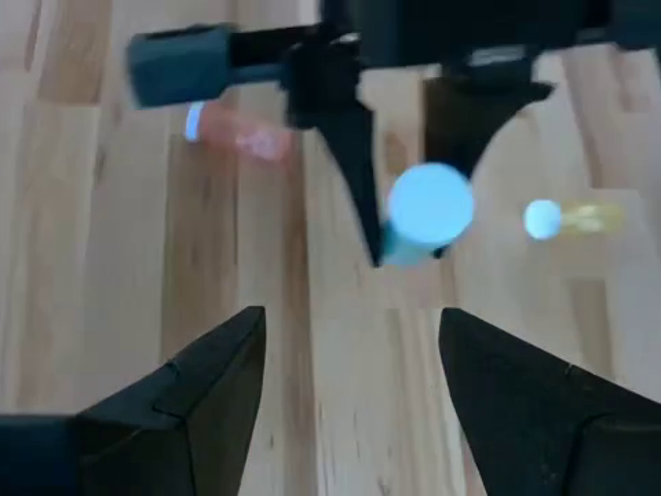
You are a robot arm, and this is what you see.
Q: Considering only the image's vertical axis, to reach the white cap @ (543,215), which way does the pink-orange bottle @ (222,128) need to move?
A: down
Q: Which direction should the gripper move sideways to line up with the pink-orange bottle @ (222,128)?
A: left
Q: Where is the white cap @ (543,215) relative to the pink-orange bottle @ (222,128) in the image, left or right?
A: right
